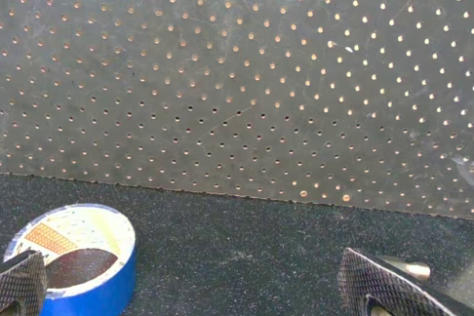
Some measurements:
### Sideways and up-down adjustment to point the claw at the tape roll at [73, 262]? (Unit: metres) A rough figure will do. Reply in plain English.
0.11 metres to the left and 0.14 metres down in the tool frame.

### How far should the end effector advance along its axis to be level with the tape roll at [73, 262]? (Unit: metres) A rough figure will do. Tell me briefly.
0.13 metres along the approach axis.

